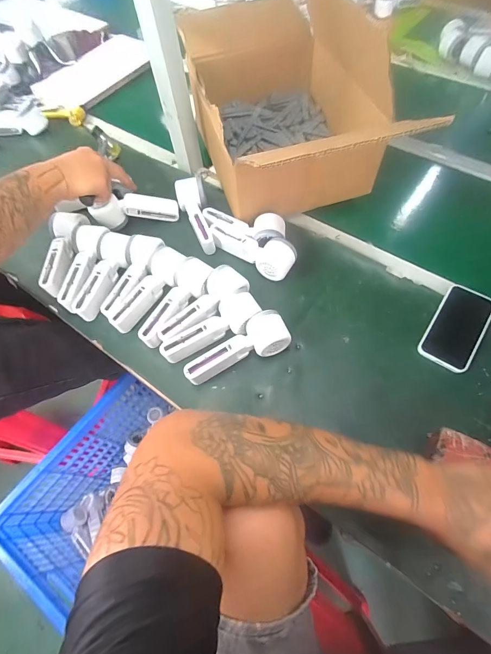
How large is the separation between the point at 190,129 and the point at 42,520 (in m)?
1.006

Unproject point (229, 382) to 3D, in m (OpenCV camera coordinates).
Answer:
(-0.024, 0.087, 0.496)

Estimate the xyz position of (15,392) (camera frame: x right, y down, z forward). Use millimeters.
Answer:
(-460, 133, 643)

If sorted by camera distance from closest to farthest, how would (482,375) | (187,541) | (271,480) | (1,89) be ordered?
(187,541) → (271,480) → (482,375) → (1,89)

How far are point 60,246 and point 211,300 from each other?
300 mm

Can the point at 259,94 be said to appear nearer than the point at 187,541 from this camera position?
No

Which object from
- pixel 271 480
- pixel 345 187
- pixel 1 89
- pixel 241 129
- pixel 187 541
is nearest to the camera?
pixel 187 541

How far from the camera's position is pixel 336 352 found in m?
0.510

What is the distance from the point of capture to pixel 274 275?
1.813ft

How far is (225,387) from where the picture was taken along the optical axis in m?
0.492

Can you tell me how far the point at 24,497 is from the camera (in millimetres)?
750

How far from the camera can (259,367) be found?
1.647ft

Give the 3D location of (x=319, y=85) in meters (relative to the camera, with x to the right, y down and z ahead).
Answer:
(0.168, -0.540, 0.734)

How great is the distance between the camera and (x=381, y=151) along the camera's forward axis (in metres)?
0.566

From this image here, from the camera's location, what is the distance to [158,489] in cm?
23.1

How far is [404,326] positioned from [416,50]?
0.946 meters

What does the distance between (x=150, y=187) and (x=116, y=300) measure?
0.347 metres

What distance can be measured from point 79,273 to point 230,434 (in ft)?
1.443

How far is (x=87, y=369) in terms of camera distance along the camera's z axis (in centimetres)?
78.7

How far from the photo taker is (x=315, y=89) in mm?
755

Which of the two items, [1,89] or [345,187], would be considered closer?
[345,187]

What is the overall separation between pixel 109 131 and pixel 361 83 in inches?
23.30

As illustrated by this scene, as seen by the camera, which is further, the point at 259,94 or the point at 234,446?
the point at 259,94
